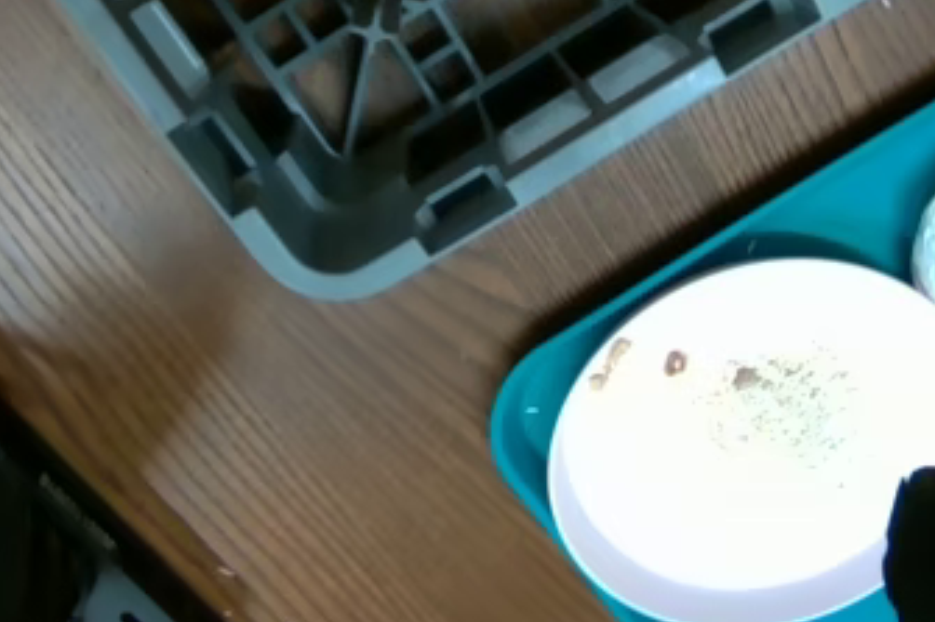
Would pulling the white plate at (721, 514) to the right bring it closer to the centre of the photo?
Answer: No.
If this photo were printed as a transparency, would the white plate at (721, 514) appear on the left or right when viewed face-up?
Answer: Right.
